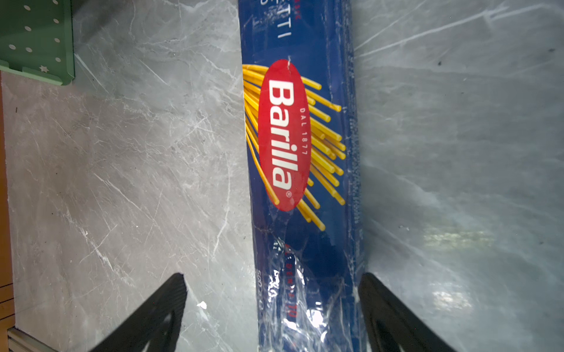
[INFO] jaw tips to the dark blue Barilla pack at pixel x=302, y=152 forward along the tool axis: 1.7 inches
[INFO] lateral correction for the dark blue Barilla pack: right
[INFO] wrist-cam vertical offset from the gripper's centerline to the dark blue Barilla pack: 1.8 inches up
